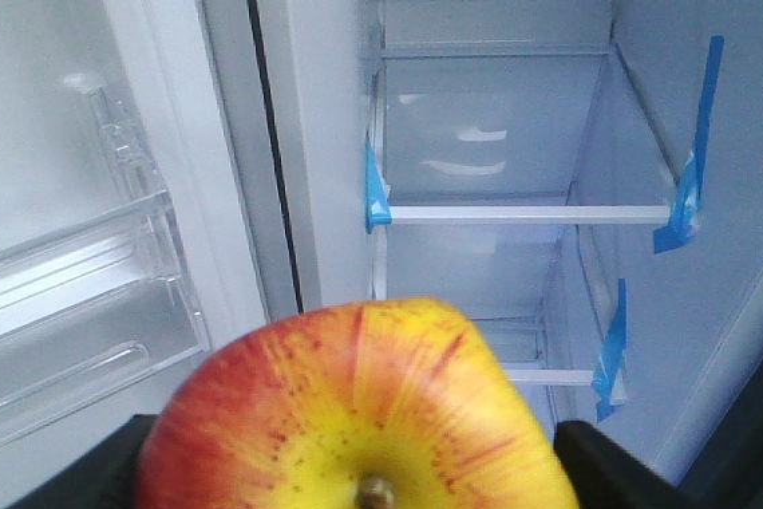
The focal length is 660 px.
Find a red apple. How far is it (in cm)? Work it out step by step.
Pixel: (337, 456)
Opposite edges: (139, 470), (562, 470)
Size in the image = 562 - 139 = 423 px
Physical size ≈ 6.0 cm
Distance = focal length * physical size / size in the image = 660 * 6.0 / 423 = 9.4 cm
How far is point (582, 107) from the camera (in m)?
0.89
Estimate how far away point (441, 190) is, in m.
1.00
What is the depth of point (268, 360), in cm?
9.7
